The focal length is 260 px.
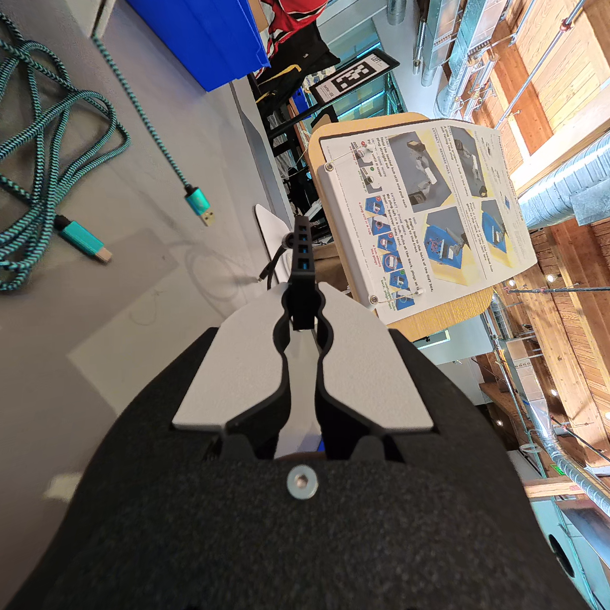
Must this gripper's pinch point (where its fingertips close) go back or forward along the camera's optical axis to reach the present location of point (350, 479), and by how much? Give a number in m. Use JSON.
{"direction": "back", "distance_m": 0.094}

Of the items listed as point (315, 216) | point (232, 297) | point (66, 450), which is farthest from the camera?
point (315, 216)

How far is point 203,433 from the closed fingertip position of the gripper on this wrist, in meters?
0.094

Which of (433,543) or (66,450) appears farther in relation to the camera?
(66,450)

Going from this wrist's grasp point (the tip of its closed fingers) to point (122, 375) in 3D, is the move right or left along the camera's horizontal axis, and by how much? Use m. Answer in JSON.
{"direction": "left", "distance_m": 0.100}

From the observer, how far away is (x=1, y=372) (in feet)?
0.325

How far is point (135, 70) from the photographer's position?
0.242 m

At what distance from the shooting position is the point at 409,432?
62mm

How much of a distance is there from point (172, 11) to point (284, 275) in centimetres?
33.2

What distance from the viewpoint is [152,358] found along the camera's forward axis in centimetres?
16.1

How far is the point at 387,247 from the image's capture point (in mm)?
376

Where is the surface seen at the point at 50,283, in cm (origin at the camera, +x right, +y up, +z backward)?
(-12.3, 1.1, -12.4)

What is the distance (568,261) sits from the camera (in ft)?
10.619

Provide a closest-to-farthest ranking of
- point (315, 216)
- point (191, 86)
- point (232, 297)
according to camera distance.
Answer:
point (232, 297) → point (191, 86) → point (315, 216)

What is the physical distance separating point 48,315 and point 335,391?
13.7 centimetres

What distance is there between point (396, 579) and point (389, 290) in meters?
0.356

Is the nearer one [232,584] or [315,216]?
[232,584]

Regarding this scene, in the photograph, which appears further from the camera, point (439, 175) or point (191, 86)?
point (439, 175)

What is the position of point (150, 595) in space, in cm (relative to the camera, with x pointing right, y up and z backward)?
(-2.2, -4.2, -3.7)

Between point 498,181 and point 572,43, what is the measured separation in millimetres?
4029

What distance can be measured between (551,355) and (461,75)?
14.974 ft

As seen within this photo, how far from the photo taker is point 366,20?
4.959 m

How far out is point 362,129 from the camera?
38.9 centimetres

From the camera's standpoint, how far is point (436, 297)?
387mm

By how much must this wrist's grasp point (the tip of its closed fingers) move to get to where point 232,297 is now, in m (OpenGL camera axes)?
(-0.076, -0.002, -0.127)

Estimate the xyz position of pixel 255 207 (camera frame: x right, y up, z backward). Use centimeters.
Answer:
(-8.1, 15.9, -41.8)
